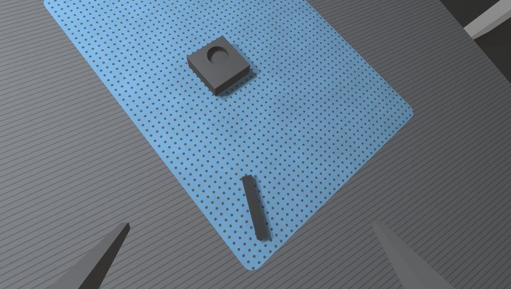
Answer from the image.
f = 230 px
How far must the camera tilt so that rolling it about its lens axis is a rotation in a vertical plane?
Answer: 72°
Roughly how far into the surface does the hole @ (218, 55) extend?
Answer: 1 cm
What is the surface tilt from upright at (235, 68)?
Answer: 90°
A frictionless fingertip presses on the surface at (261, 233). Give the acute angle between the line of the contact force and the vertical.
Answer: 0°
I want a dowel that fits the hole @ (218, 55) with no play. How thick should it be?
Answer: 4 cm
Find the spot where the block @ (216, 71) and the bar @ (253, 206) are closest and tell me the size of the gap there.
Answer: 15 cm
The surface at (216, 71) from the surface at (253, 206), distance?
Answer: 23 cm
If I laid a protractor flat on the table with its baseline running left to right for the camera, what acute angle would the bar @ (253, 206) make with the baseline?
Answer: 75°
